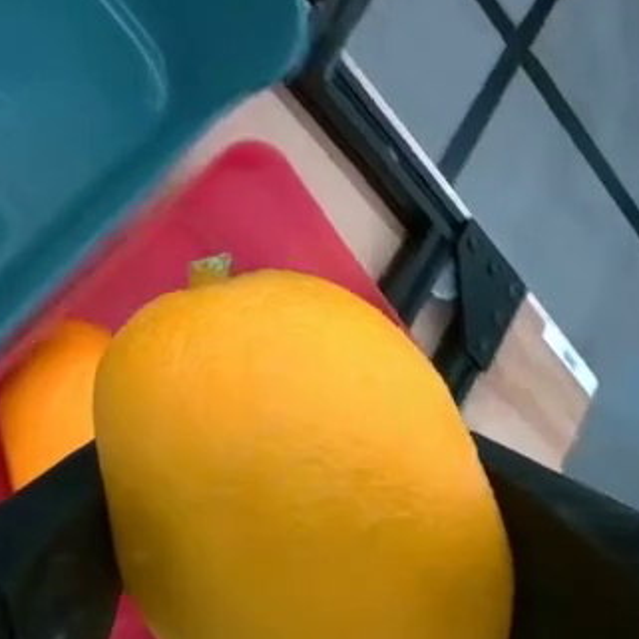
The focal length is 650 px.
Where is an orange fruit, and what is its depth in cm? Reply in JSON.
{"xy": [309, 534], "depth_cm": 7.5}
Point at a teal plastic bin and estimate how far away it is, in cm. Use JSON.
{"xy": [26, 98], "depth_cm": 24.9}
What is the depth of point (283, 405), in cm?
7.8
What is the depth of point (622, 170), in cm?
196.7
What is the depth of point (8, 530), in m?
0.071
